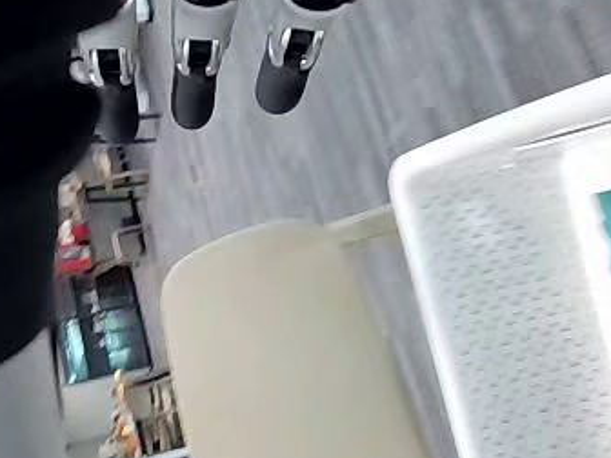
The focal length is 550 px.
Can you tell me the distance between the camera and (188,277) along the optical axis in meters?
0.509

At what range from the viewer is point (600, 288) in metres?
0.444

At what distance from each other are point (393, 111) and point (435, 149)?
3.477 ft

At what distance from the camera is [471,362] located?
46.6 cm

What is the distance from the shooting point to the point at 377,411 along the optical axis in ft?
1.683

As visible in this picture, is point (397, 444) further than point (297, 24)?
Yes

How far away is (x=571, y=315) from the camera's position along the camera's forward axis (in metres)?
0.469

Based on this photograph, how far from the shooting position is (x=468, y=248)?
464 millimetres

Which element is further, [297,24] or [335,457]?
[335,457]

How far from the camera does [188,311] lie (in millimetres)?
510

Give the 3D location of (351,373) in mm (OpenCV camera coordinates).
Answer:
(38, 129, 515)

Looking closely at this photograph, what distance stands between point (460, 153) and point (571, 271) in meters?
0.154

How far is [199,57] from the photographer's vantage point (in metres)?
0.140

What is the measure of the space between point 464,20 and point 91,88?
1.158m

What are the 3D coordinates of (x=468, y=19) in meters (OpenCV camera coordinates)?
(0.301, -0.398, 1.091)

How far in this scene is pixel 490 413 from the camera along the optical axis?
0.467 m

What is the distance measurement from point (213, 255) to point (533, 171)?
10.62 inches

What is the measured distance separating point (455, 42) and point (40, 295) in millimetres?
1190

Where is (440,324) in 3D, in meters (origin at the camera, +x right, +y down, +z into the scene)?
(0.102, 0.074, 0.464)
